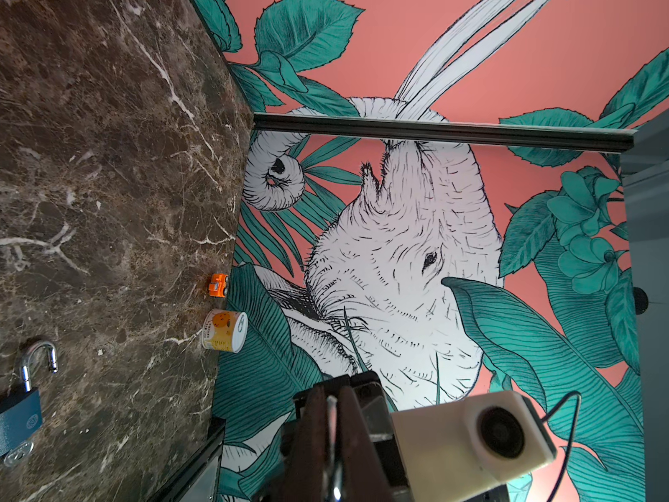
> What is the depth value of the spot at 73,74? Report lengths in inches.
Estimated at 10.2 inches.
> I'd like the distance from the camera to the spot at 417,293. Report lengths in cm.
That's 70.3 centimetres.
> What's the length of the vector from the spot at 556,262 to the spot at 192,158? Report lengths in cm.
Straight line: 82.4 centimetres.
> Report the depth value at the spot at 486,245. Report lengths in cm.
I'd say 70.8 centimetres.
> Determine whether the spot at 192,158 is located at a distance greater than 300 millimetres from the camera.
yes
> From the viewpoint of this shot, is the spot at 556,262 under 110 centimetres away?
yes
